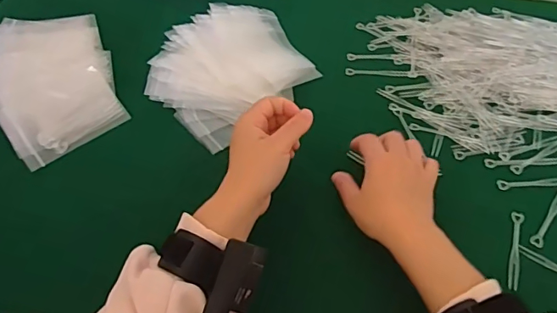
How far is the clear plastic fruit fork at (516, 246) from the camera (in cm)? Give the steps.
Opposite edges: (518, 212), (513, 291)
Actual size ~ 7.7 cm
Size in the image = sqrt((518 - 513)**2 + (291 - 212)**2) = 79 px
Focal length ~ 490 px
Depth = focal length * actual size / size in the image = 490 * 7.7 / 79 = 47.8 cm
